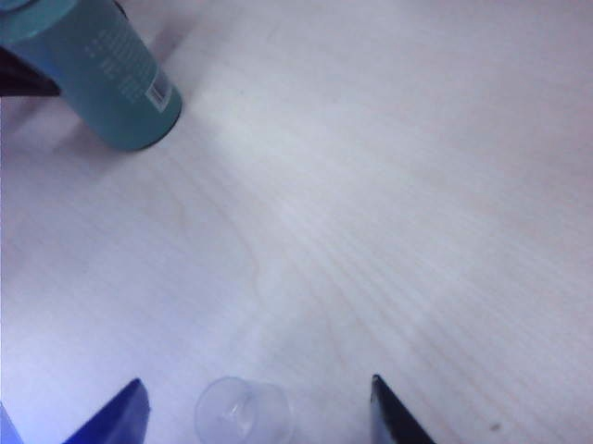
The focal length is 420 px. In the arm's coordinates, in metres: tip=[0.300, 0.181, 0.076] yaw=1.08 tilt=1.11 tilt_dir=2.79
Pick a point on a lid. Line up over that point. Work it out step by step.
Lid: pixel (242, 411)
Spot straight below the gripper: (316, 411)
Gap right in the picture ~ -0.026 m
Gap up in the picture ~ 0.001 m
Picture right, in the arm's axes = (cos(yaw), sin(yaw)) = (cos(1.08), sin(1.08)) = (0.471, 0.882)
Picture up, in the arm's axes = (-sin(yaw), cos(yaw)) = (-0.882, 0.471)
Move = gap right * picture right + gap up * picture up = -0.026 * (0.471, 0.882) + 0.001 * (-0.882, 0.471) = (-0.013, -0.022) m
Goal = tip + move = (0.300, 0.181) + (-0.013, -0.022) = (0.287, 0.159) m
Length of the move = sqrt((-0.013)**2 + (-0.022)**2) = 0.026 m
Lined up to begin with (within 0.02 m)? 0.026 >= 0.02, so no
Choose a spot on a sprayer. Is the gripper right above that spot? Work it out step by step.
Sprayer: pixel (112, 79)
Spot straight below the gripper: (316, 411)
Gap right in the picture ~ -0.075 m
Gap up in the picture ~ 0.123 m
Picture right, in the arm's axes = (cos(yaw), sin(yaw)) = (cos(1.08), sin(1.08)) = (0.471, 0.882)
Picture up, in the arm's axes = (-sin(yaw), cos(yaw)) = (-0.882, 0.471)
Move = gap right * picture right + gap up * picture up = -0.075 * (0.471, 0.882) + 0.123 * (-0.882, 0.471) = (-0.144, -0.008) m
Goal = tip + move = (0.300, 0.181) + (-0.144, -0.008) = (0.156, 0.173) m
Length of the move = sqrt((-0.144)**2 + (-0.008)**2) = 0.144 m
Lined up (within 0.02 m)? 0.144 >= 0.02, so no
